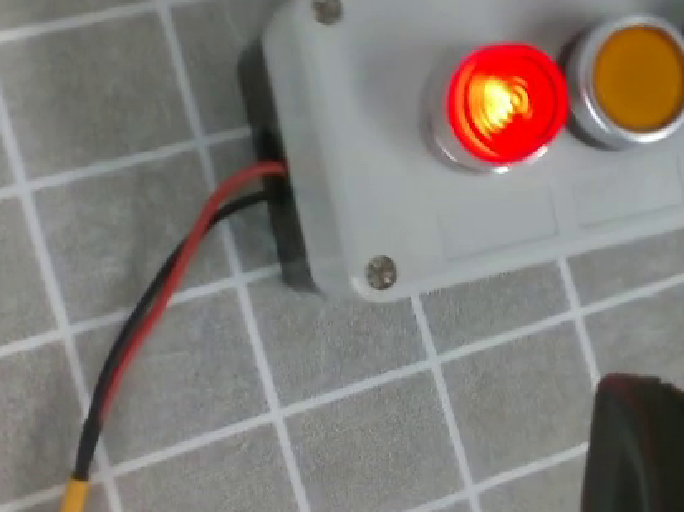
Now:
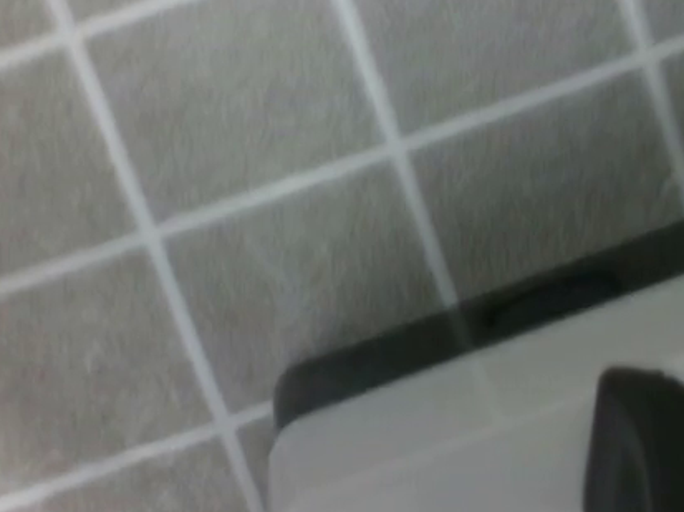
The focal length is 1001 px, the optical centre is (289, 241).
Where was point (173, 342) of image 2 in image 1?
[161, 87]
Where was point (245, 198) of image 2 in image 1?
out of view
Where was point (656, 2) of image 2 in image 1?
out of view
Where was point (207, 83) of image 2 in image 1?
out of view
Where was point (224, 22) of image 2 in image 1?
out of view
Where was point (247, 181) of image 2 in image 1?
out of view
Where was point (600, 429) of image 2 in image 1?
on the gripper
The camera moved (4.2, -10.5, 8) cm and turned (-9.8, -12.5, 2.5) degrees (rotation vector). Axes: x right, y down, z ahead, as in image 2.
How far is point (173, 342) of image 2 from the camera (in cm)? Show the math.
In image 1: (161, 87)
Lens distortion: small
With the camera's turn undone = (161, 87) rotated by (9.8, 12.5, -2.5) degrees = (369, -93)
Disparity in y = -93 - 342 = -435 px
Pixels from centre = -93 - 241 = -334 px
Depth = (focal length · move down - pixels from centre · move ahead) / disparity = (1001 · (-10.5) - (-334) · 8) / (-435) = (-10510.5 - (-2672)) / (-435) = -7838.5 / (-435) = 18.0 cm
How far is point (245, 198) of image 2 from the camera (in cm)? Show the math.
In image 1: out of view, so can't triangulate
Depth by eye ≈ 17.7 cm
